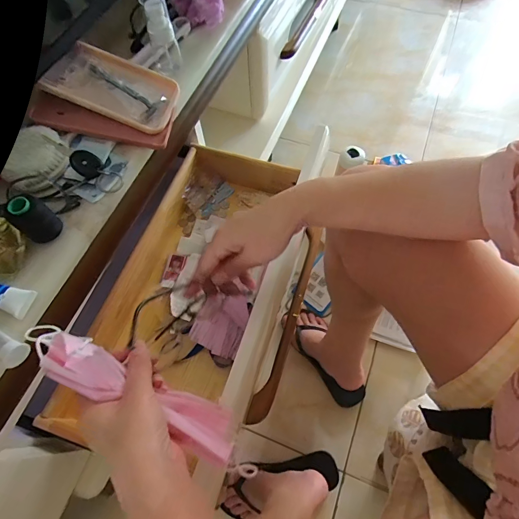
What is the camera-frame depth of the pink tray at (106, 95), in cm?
42.5
